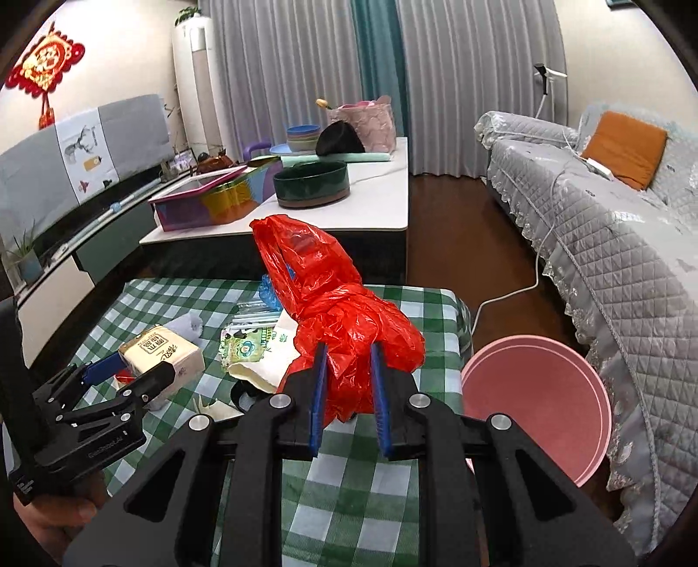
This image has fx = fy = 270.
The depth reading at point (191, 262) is 48.0 centimeters.
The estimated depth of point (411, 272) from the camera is 99.2 centimeters.
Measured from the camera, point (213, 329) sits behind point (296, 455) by 31.3 centimeters.
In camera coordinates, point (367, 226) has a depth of 36.9 centimeters.
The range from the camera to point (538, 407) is 35.1 centimeters.
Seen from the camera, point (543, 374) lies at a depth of 33.3 centimeters.
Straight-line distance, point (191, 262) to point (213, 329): 19.0 centimeters.
